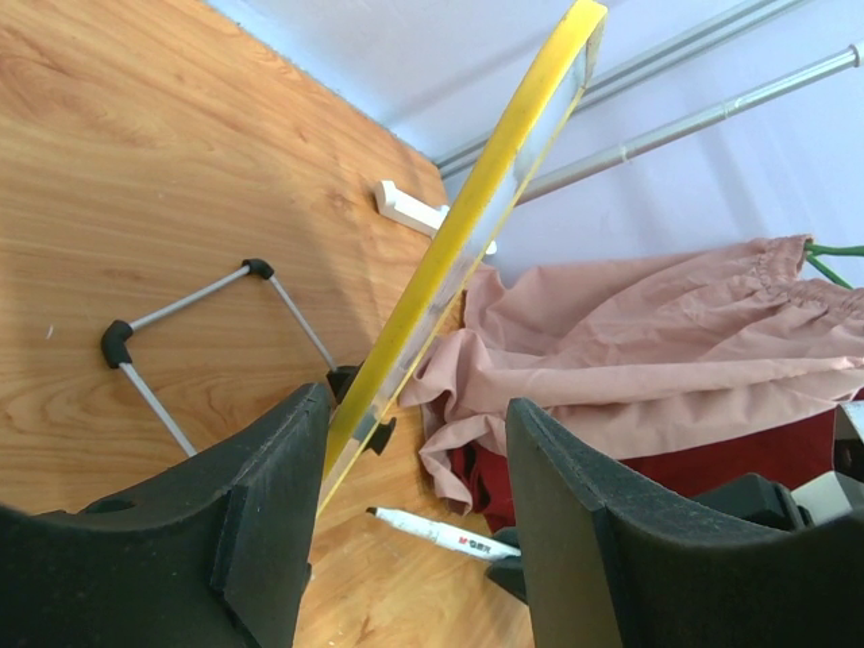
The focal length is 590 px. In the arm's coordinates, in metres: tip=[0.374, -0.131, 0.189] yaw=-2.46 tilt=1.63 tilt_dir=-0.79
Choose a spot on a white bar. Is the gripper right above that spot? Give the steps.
White bar: at (127, 367)
Where the gripper would land: (24, 560)
Error right in the image ~ -0.001 m
Error up in the image ~ 0.096 m
Image right, in the arm's axes = (cos(yaw), sin(yaw)) = (cos(-2.46), sin(-2.46)) = (-0.777, -0.630)
Image up, in the arm's axes = (-sin(yaw), cos(yaw)) = (0.630, -0.777)
Move = error right * image right + error up * image up = -0.001 * (-0.777, -0.630) + 0.096 * (0.630, -0.777) = (0.061, -0.074) m
Target = tip + move = (0.374, -0.131) + (0.061, -0.074) = (0.435, -0.205) m
Distance to move = sqrt(0.061**2 + (-0.074)**2) = 0.096 m
Lined up (within 0.02 m)? 0.096 >= 0.02, so no
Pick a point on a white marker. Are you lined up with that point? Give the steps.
White marker: at (448, 536)
Where the gripper would land: (24, 560)
Error right in the image ~ 0.114 m
Error up in the image ~ 0.029 m
Image right, in the arm's axes = (cos(yaw), sin(yaw)) = (cos(-2.46), sin(-2.46)) = (-0.777, -0.630)
Image up, in the arm's axes = (-sin(yaw), cos(yaw)) = (0.630, -0.777)
Move = error right * image right + error up * image up = 0.114 * (-0.777, -0.630) + 0.029 * (0.630, -0.777) = (-0.070, -0.094) m
Target = tip + move = (0.374, -0.131) + (-0.070, -0.094) = (0.304, -0.225) m
Distance to move = sqrt((-0.070)**2 + (-0.094)**2) = 0.117 m
Lined up (within 0.02 m)? 0.117 >= 0.02, so no
